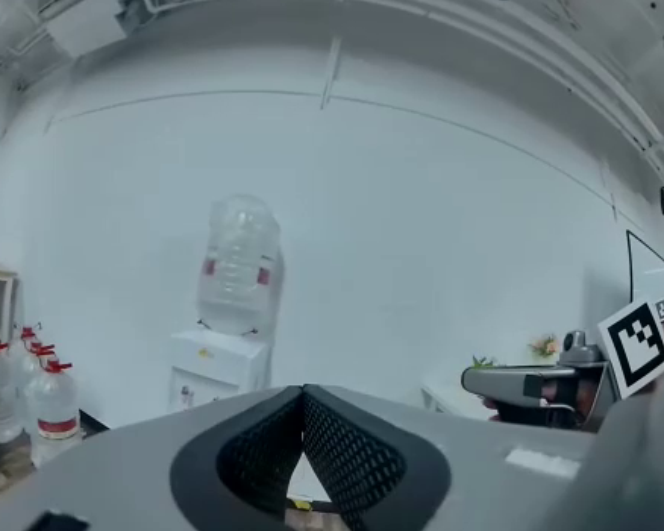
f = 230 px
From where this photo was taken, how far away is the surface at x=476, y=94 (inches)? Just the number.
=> 48.5
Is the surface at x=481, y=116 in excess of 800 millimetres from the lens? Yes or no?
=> Yes.
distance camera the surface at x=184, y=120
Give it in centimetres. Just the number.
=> 106.2
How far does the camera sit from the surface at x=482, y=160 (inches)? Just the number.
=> 44.8
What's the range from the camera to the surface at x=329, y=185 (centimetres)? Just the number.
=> 104.2
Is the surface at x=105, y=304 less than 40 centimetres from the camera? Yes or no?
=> No.
